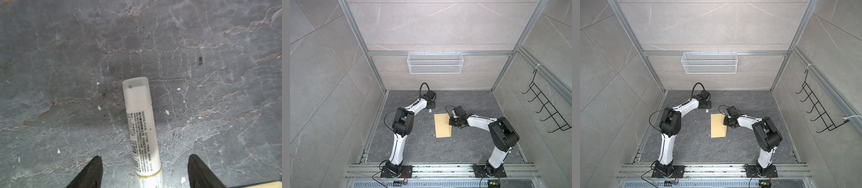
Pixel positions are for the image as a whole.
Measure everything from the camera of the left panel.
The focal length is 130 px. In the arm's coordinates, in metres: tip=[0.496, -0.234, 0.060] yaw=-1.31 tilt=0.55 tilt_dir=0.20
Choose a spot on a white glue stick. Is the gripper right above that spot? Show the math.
White glue stick: pixel (142, 132)
Spot straight below the gripper: (143, 153)
Error right in the image ≈ -0.002 m
Error up in the image ≈ 0.017 m
Image right, in the arm's axes = (cos(yaw), sin(yaw)) = (cos(-1.31), sin(-1.31)) = (0.258, -0.966)
Image up, in the arm's axes = (-sin(yaw), cos(yaw)) = (0.966, 0.258)
Move = error right * image right + error up * image up = -0.002 * (0.258, -0.966) + 0.017 * (0.966, 0.258) = (0.016, 0.006) m
New position = tip + move = (0.496, -0.234) + (0.016, 0.006) = (0.512, -0.228) m
Distance to move = sqrt(0.016^2 + 0.006^2) = 0.017 m
Lined up (within 0.02 m)? 0.017 < 0.02, so yes
